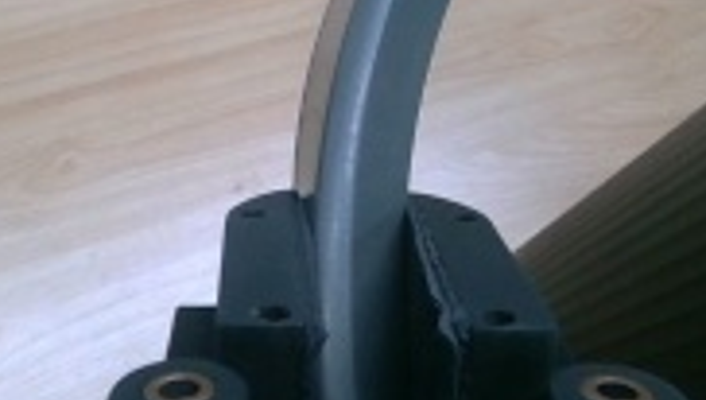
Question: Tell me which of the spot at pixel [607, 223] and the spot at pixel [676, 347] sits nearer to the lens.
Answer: The spot at pixel [676, 347].

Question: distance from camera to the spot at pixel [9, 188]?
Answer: Approximately 38.3 centimeters.

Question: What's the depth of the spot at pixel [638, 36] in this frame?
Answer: Approximately 57.1 centimeters.

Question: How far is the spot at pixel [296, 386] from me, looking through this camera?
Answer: Approximately 8.1 centimeters.

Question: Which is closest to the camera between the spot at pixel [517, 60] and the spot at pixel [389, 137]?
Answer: The spot at pixel [389, 137].

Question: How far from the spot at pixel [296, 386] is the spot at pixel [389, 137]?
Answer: Approximately 3.4 centimeters.

